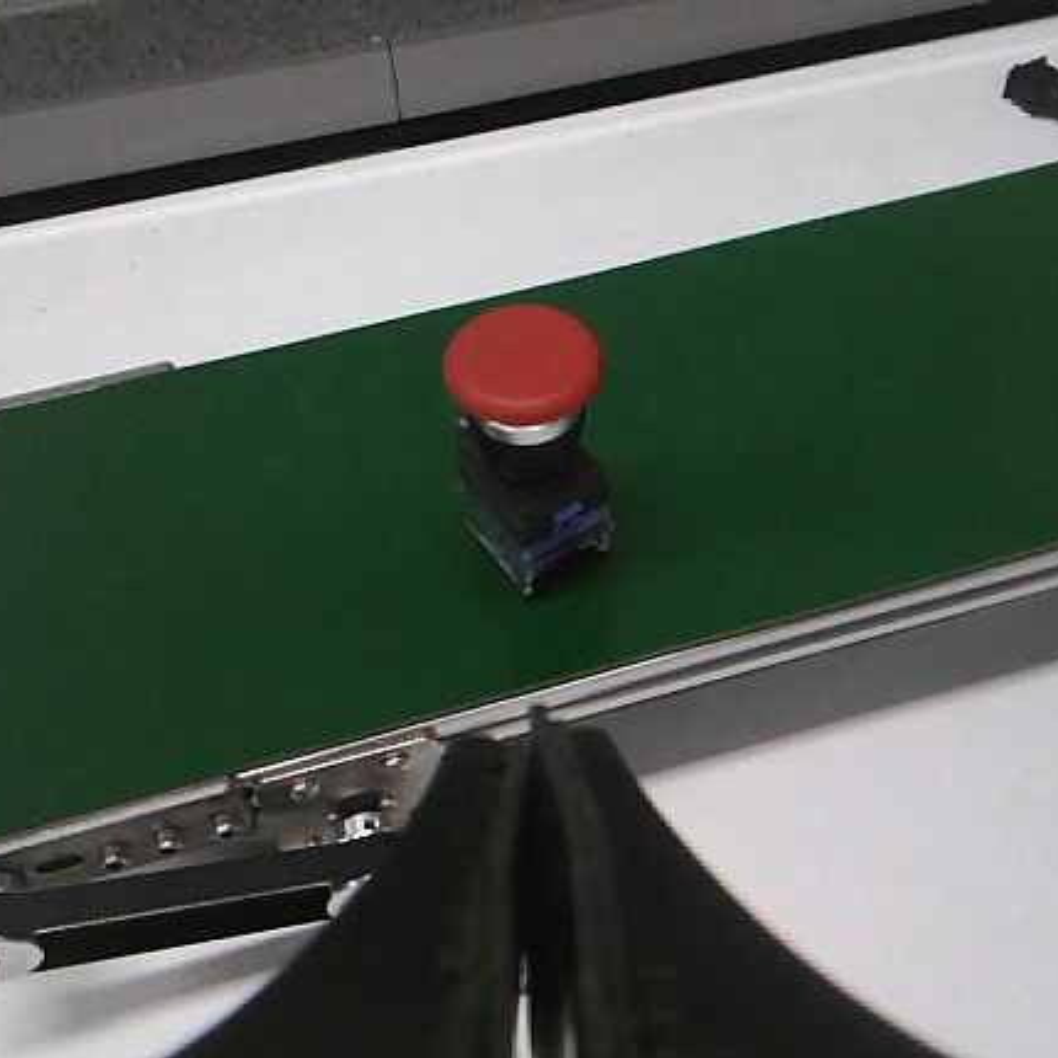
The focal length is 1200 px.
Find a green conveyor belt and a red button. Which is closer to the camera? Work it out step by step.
Green conveyor belt: at (210, 567), depth ≈ 35.1 cm
Red button: at (522, 367), depth ≈ 27.5 cm
Compare the depths: 27.5 < 35.1
Answer: red button
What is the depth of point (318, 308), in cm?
50.8
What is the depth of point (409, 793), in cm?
33.1
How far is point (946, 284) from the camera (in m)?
0.399
